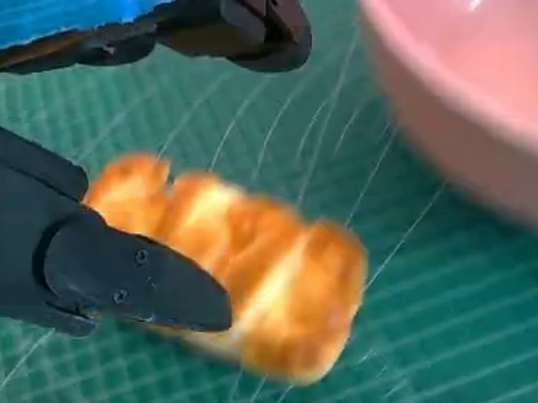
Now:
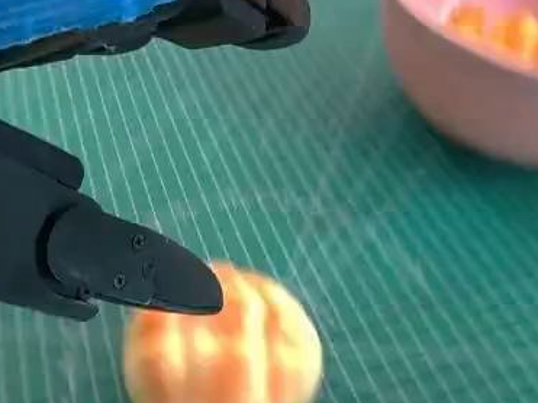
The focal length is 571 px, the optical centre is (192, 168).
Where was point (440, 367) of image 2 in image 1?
out of view
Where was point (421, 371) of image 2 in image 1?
out of view
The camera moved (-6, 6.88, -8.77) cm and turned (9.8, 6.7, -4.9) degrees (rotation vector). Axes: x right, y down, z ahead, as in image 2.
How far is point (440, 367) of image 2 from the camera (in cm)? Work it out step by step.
Same point in image 1: out of view, so can't triangulate
Estimated depth ≈ 24.9 cm
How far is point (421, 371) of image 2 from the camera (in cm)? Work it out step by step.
Same point in image 1: out of view, so can't triangulate
Estimated depth ≈ 24.8 cm
